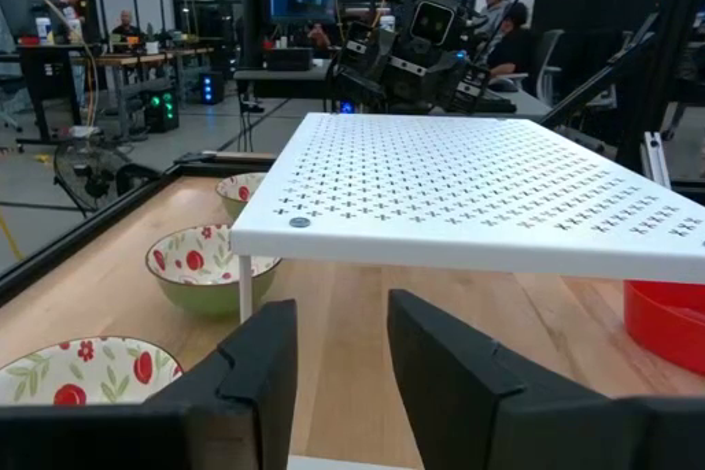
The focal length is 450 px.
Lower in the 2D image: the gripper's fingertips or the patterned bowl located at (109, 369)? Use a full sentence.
The patterned bowl located at (109, 369) is lower in the 2D image.
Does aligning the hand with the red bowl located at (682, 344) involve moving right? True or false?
True
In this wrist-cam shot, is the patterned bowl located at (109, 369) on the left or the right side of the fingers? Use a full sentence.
From the hand's current position, the patterned bowl located at (109, 369) is to the left.
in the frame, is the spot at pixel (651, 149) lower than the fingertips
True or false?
False.
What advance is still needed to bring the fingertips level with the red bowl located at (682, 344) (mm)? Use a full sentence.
Projected onto the approach axis, the distance from the fingertips to the red bowl located at (682, 344) comes to 187 millimetres.
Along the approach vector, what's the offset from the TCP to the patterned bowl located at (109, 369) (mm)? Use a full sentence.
The forward offset of the patterned bowl located at (109, 369) from the gripper's fingertips along the gripper's axis is 136 millimetres.
